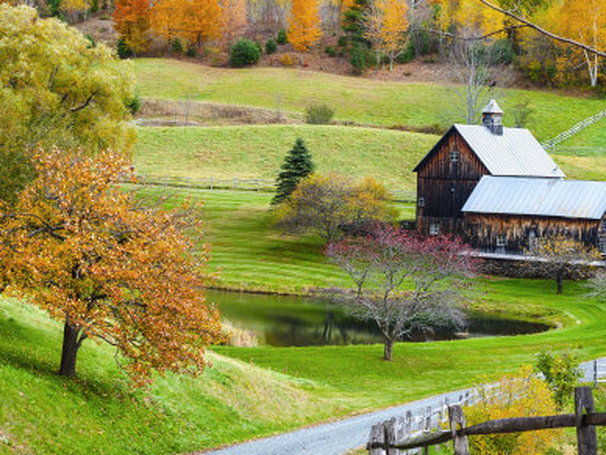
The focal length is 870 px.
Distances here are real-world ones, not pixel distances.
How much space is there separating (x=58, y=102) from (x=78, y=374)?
2566cm

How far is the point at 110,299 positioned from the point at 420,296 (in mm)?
21416

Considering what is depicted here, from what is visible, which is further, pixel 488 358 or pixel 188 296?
pixel 488 358

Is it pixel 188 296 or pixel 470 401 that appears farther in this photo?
pixel 470 401

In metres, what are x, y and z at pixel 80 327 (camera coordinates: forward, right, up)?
(21.32, -5.42, -2.44)

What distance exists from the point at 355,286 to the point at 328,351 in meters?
17.3

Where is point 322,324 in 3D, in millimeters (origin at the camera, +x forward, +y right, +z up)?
(48176, 1093, -5393)

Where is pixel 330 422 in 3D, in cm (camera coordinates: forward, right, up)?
(2717, 86, -615)

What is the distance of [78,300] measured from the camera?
816 inches

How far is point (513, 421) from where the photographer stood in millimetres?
7878

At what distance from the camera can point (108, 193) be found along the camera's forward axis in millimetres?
24802

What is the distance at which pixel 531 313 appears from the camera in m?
52.3

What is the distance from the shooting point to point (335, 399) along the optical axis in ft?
101

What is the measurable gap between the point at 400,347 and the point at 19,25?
26005mm

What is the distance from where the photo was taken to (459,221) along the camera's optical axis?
6750 cm

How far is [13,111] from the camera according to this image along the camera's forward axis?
1213 inches

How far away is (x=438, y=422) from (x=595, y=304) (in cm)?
3087

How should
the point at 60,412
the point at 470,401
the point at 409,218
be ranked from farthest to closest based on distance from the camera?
1. the point at 409,218
2. the point at 470,401
3. the point at 60,412

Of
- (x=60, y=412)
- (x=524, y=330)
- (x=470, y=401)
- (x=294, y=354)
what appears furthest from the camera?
(x=524, y=330)

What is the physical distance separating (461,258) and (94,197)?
35952 millimetres

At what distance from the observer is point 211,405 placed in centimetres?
2494

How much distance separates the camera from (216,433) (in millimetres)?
23338
